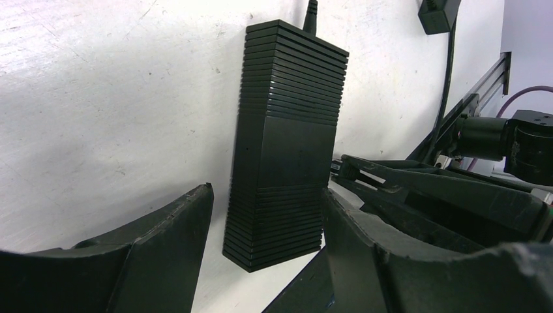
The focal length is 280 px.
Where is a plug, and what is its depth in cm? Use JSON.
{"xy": [444, 12], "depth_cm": 28.5}
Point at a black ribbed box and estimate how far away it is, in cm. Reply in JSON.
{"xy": [294, 68], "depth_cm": 15.6}
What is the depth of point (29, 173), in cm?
10.9
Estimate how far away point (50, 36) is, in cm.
10.6
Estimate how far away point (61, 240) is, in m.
0.120
